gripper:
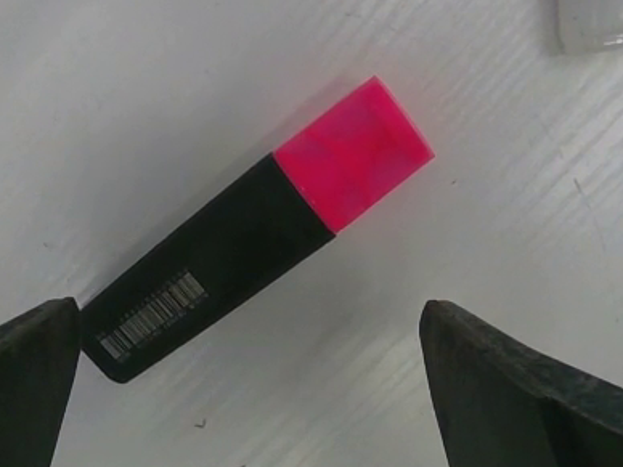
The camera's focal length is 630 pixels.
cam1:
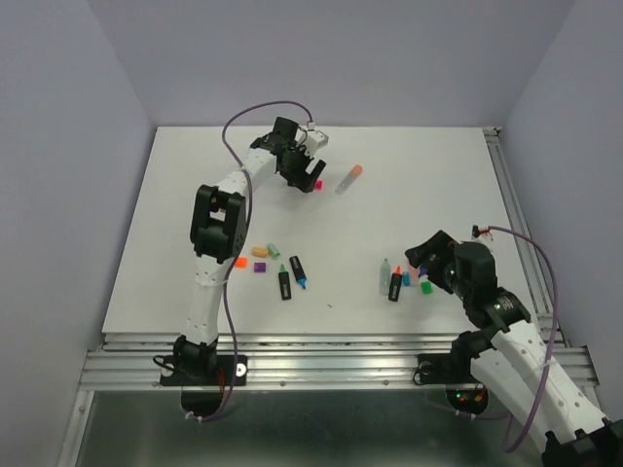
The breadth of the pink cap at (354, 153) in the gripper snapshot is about 33mm.
